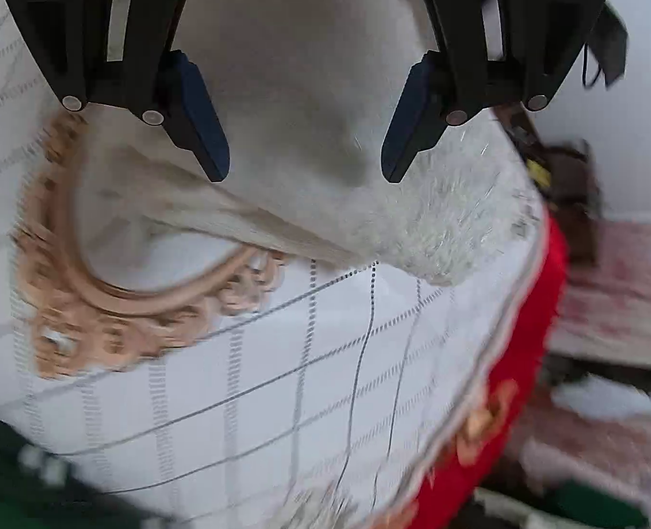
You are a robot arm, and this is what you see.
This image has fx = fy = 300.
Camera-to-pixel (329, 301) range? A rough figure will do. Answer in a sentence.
The depth is 24 centimetres.
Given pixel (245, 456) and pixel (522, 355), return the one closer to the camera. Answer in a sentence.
Pixel (245, 456) sits closer.
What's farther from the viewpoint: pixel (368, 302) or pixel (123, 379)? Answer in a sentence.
It's pixel (368, 302).
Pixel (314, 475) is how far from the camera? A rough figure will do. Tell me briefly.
About 25 centimetres.
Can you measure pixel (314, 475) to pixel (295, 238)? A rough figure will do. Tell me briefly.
Approximately 25 centimetres.
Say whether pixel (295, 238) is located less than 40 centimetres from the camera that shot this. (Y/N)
Y.
